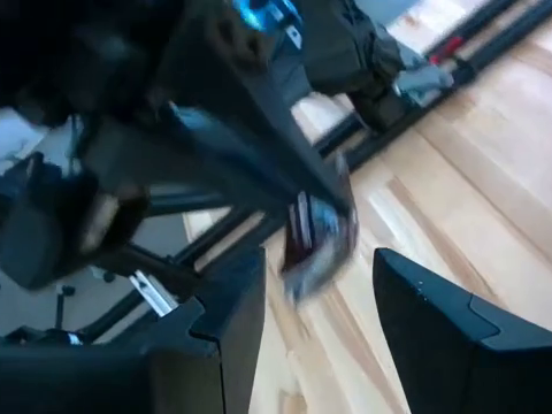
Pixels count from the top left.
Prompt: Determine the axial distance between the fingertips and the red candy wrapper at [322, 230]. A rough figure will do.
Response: 0.01m in the pointing direction.

